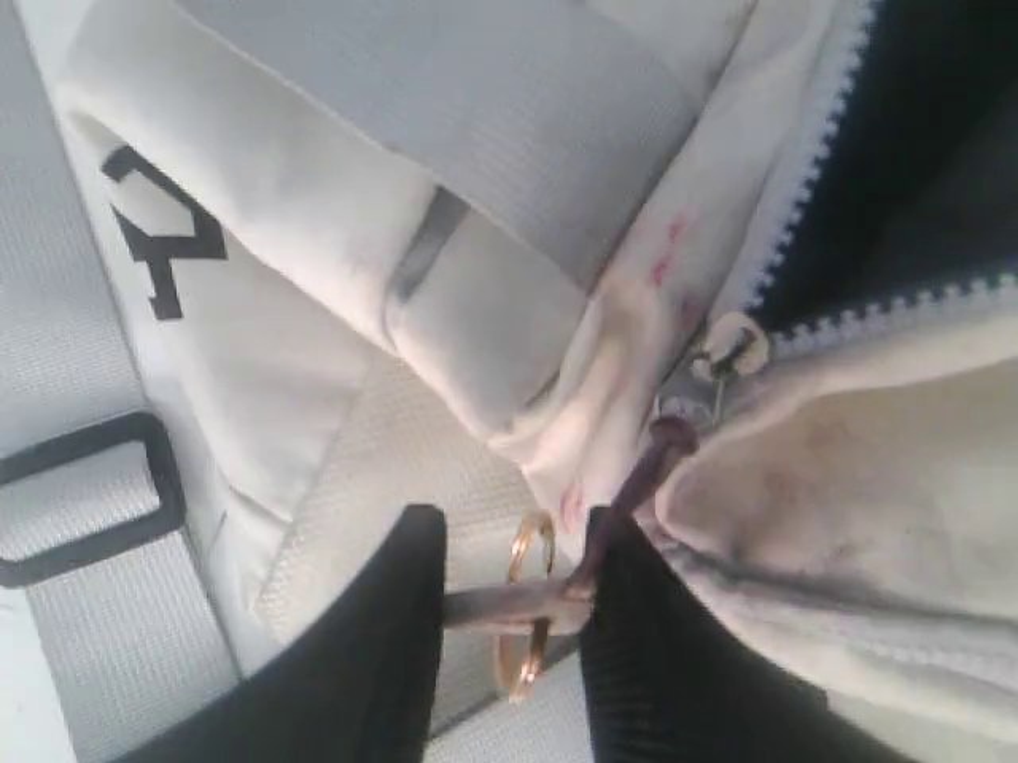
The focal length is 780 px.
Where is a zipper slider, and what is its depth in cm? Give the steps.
Position in the image: (734, 350)
Endpoints: (680, 417), (755, 322)
Size in the image = sqrt((755 - 680)**2 + (417 - 322)**2) = 121 px
Actual size ~ 2.0 cm
Depth = focal length * actual size / size in the image = 780 * 2.0 / 121 = 12.9 cm
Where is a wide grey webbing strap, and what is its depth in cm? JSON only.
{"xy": [535, 107], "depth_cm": 13.7}
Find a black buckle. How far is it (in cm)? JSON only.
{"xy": [135, 428], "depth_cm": 18.9}
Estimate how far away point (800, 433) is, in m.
0.137
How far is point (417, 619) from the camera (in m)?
0.087
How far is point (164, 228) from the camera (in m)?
0.171
